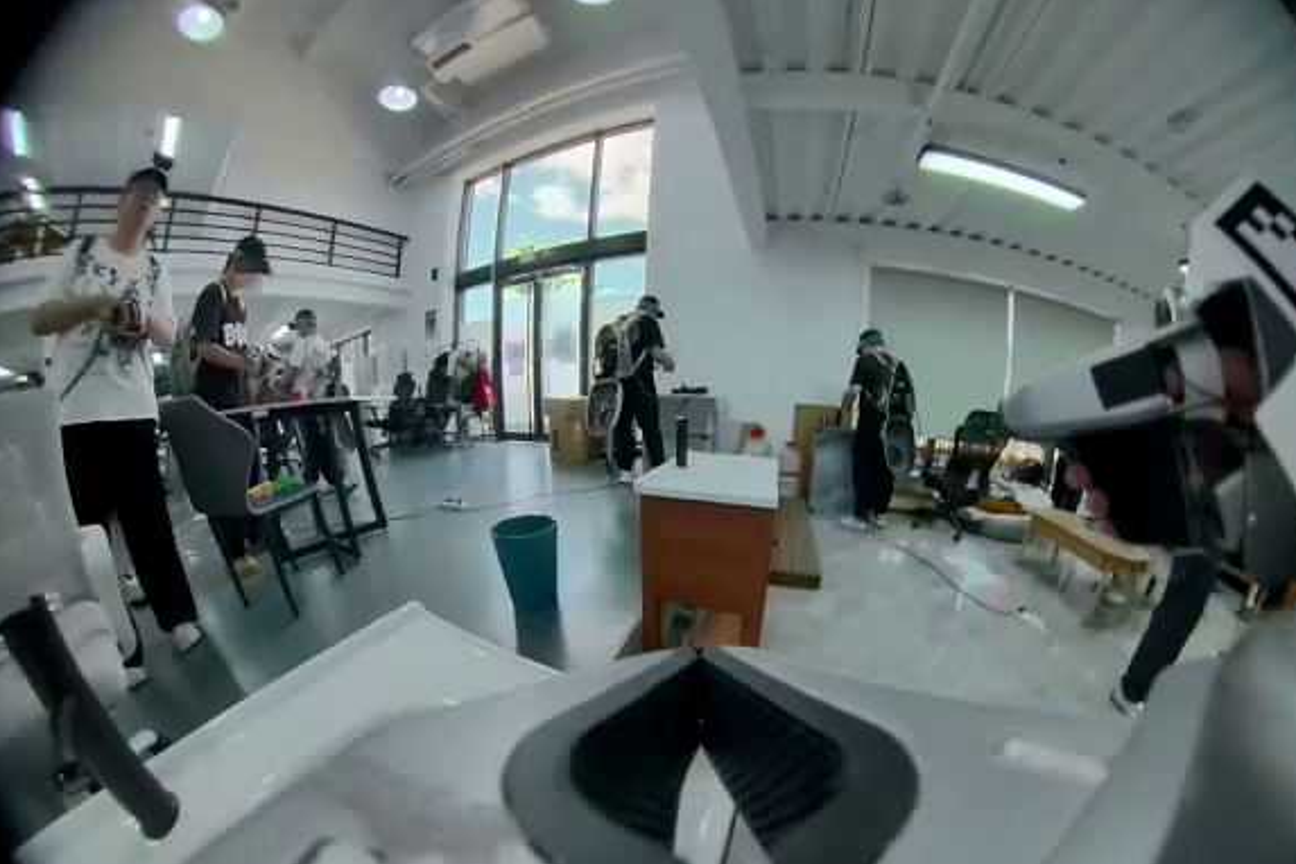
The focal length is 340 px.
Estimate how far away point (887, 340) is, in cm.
305.4
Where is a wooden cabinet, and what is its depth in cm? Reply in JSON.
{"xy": [706, 543], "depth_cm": 93.5}
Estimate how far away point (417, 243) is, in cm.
407.8
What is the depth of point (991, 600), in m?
1.543
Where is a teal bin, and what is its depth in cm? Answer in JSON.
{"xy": [525, 557], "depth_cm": 100.9}
